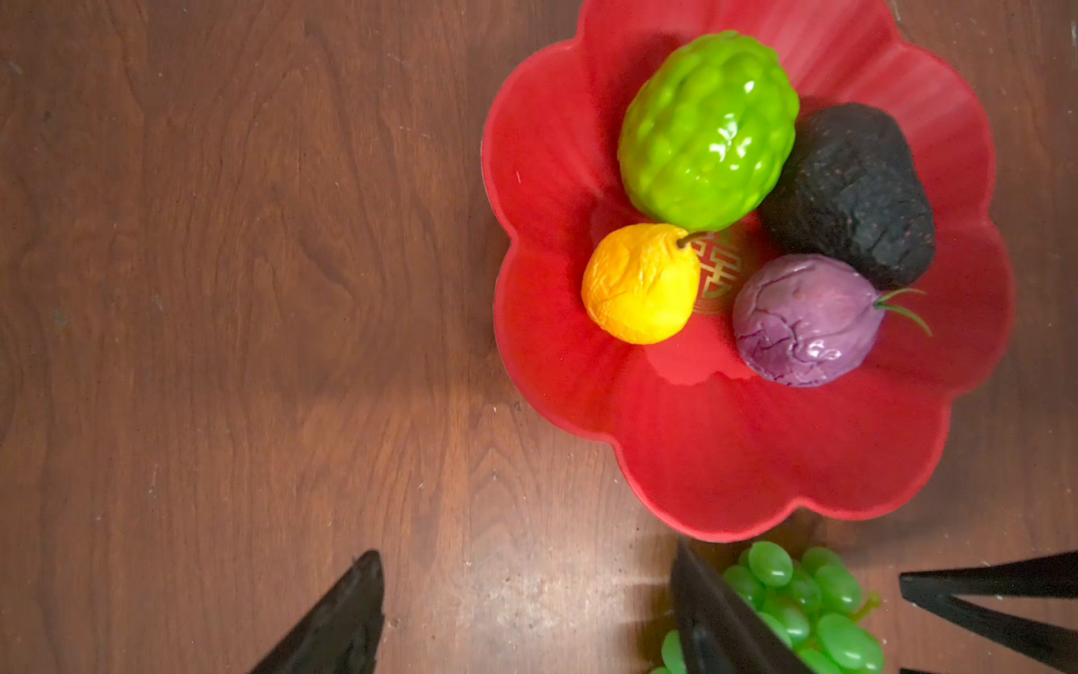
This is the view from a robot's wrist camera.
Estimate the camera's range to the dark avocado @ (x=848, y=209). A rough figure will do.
About 17 cm

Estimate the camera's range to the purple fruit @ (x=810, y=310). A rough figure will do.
About 16 cm

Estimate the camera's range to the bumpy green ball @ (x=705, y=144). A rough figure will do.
About 16 cm

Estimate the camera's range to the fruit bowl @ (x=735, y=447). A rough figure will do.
About 18 cm

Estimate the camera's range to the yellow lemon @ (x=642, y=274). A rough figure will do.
About 16 cm

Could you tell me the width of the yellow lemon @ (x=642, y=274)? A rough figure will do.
About 5 cm

